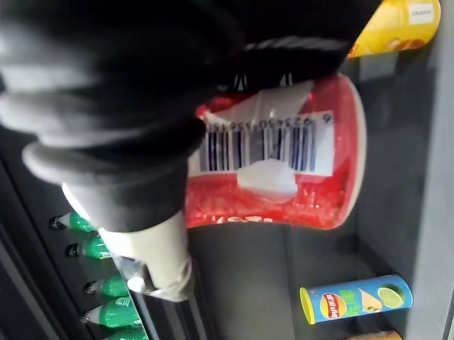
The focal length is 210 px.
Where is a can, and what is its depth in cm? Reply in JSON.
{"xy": [386, 293], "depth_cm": 41.3}
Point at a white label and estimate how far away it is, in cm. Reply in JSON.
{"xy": [421, 13], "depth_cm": 27.1}
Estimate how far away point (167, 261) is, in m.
0.08
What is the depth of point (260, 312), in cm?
59.8
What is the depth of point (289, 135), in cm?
8.1
